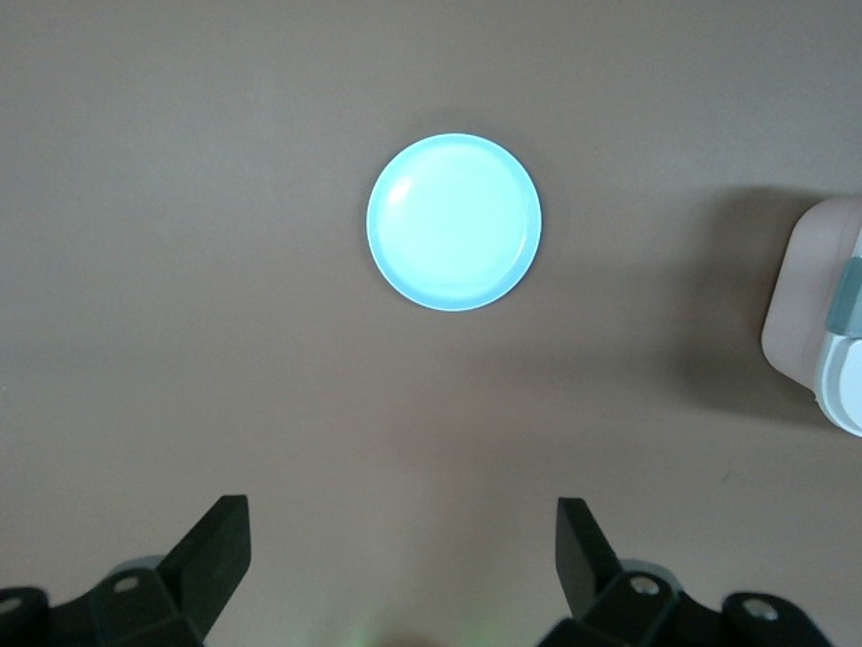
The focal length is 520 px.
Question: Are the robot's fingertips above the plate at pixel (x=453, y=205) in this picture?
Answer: No.

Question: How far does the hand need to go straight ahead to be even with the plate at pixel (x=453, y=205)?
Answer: That'd be 41.1 centimetres.

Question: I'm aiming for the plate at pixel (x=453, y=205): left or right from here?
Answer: That's right.

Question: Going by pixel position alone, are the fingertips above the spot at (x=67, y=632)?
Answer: Yes.

